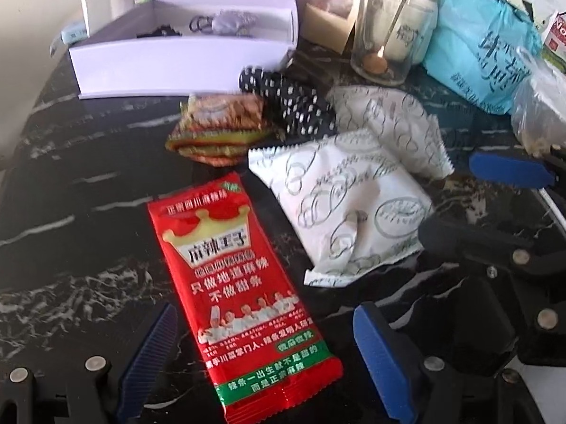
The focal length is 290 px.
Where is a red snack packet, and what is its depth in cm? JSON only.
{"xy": [241, 291], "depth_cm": 14.0}
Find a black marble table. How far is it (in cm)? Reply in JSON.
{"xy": [80, 220], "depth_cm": 16.7}
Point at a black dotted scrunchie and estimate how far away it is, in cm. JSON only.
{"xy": [293, 99], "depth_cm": 18.4}
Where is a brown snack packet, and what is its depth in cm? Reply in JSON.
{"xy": [222, 125], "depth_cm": 16.3}
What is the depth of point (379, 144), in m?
0.15
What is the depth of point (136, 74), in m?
0.23
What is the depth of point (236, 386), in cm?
11.5
